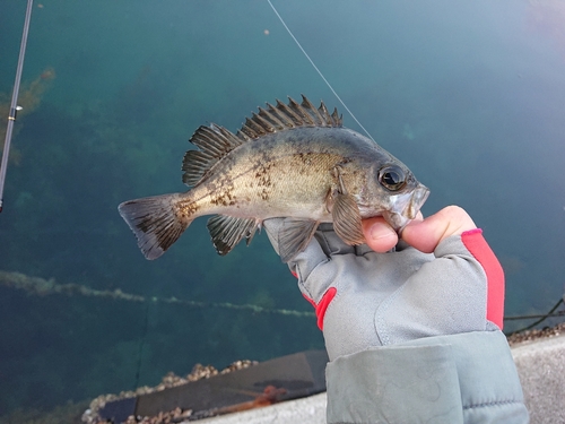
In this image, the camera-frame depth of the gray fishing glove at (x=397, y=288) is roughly twenty-six centimetres.
